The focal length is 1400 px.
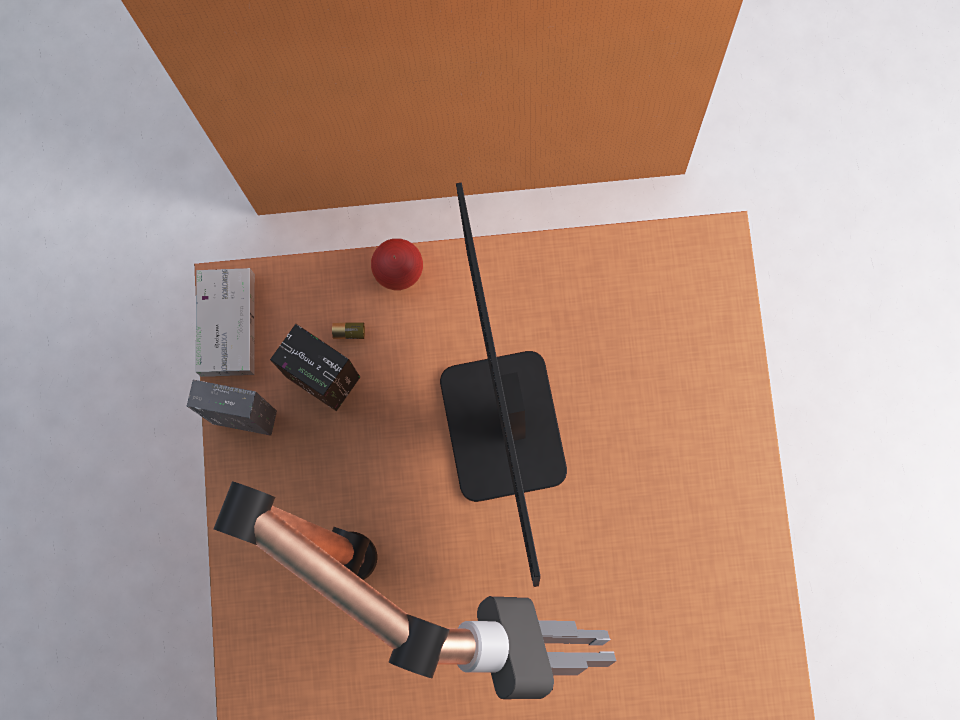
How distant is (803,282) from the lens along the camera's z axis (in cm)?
294.0

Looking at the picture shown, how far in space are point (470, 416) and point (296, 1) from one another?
68.3cm

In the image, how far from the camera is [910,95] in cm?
301.4

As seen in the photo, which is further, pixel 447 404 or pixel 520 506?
pixel 447 404

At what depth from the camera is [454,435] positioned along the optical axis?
2193mm

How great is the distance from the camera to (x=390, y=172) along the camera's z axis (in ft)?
9.245

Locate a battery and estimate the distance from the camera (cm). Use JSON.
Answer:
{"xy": [348, 330], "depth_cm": 221.6}

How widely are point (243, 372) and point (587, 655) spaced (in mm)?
726

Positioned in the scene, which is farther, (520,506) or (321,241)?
(321,241)

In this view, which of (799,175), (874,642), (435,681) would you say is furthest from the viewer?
(799,175)

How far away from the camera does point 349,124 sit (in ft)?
8.348

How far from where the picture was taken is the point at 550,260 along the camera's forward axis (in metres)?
2.254

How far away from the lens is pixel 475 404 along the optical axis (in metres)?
2.202

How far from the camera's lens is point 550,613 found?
2144mm

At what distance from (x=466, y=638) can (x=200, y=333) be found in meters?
0.735

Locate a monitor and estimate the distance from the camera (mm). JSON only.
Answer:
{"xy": [483, 420], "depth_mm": 2196}

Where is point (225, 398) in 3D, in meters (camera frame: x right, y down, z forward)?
(-0.373, 0.056, 2.047)

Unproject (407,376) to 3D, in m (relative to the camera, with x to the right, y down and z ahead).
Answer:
(-0.116, 0.026, 2.225)

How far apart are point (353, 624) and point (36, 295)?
125.6 centimetres
